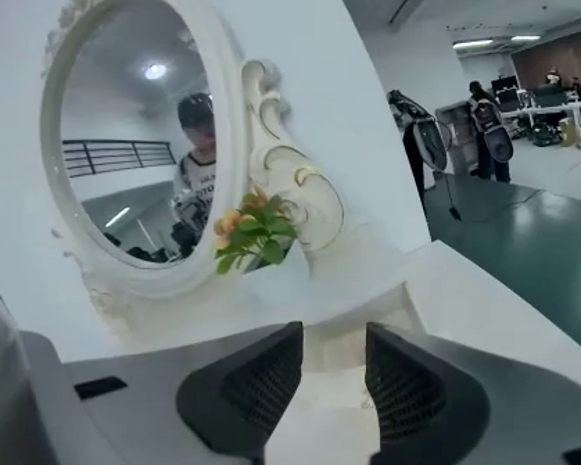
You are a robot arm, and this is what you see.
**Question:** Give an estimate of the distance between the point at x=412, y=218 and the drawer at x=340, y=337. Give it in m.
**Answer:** 0.244

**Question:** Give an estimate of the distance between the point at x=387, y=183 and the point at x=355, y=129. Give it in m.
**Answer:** 0.106

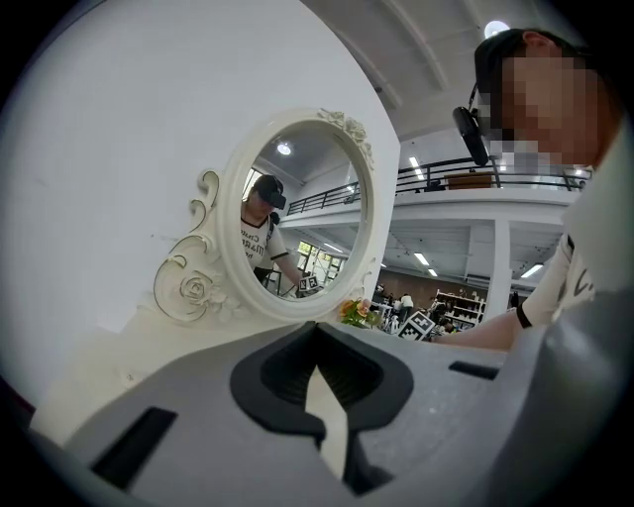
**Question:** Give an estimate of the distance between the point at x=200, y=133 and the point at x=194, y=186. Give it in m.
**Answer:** 0.118

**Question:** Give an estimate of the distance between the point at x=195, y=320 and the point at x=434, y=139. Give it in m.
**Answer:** 5.266

